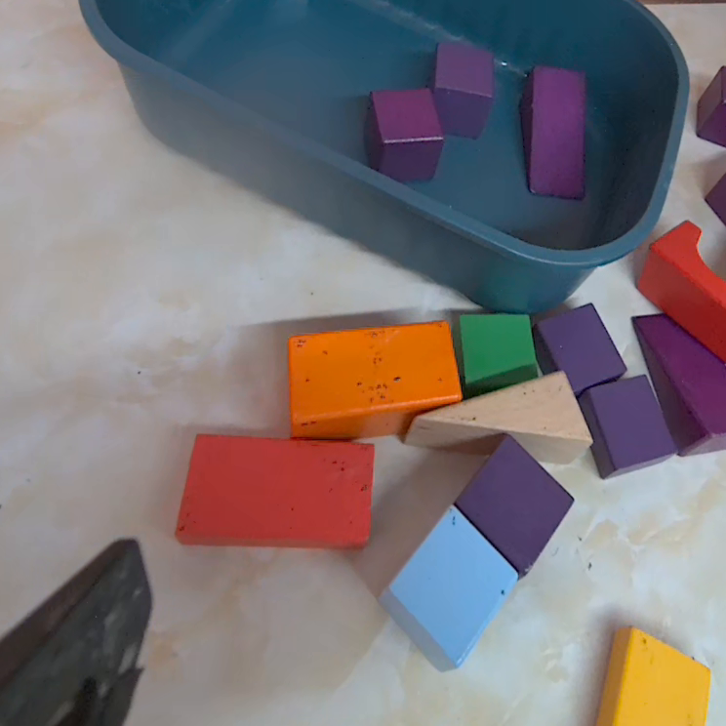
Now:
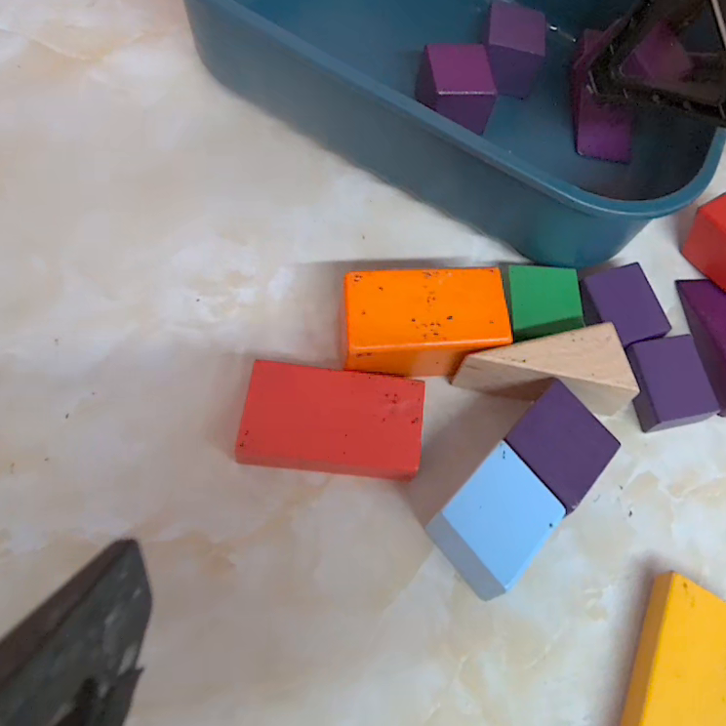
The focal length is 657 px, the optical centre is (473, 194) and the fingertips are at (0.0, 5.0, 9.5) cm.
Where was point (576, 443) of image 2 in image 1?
[528, 502]
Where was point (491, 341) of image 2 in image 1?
[440, 399]
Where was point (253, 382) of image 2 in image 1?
[194, 459]
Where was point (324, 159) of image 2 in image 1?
[269, 213]
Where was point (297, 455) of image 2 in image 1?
[242, 533]
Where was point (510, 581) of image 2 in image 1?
[463, 652]
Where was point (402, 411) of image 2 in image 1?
[351, 478]
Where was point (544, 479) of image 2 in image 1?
[495, 543]
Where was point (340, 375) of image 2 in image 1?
[285, 445]
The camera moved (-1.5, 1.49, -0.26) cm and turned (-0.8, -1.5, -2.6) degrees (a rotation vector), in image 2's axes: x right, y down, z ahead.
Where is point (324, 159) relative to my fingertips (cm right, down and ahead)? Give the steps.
Match in image 1: (269, 213)
Lens distortion: small, but non-square pixels can throw off triangulation
Estimated depth ≈ 29.1 cm
Right of the camera ≈ -6.6 cm
Down from the camera ≈ -1.4 cm
From the fingertips = (right, down, depth) - fingertips = (-6.6, -1.4, 29.1) - (0.0, 5.0, 9.5) = (-6.6, -6.4, 19.6) cm
Would the fingertips close on that exact spot? no
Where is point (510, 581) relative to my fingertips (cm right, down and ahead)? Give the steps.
Match in image 1: (463, 652)
Lens distortion: small
With the camera's turn undone = (463, 652) rotated by (0.8, 1.5, 2.6) degrees = (460, 638)
Disparity in y = 638 - 581 = 57 px
Pixels from centre = 638 - 194 = 444 px
Depth = (focal length * move down - pixels from centre * move ahead) / disparity = (657 * 1.49 - 444 * (-0.26)) / 57 = (978.93 - (-115.44)) / 57 = 1094.37 / 57 = 19.2 cm
Right of the camera ≈ 1.1 cm
Down from the camera ≈ 10.7 cm
From the fingertips = (right, down, depth) - fingertips = (1.1, 10.7, 19.2) - (0.0, 5.0, 9.5) = (1.1, 5.7, 9.7) cm
Would the fingertips close on that exact spot? no
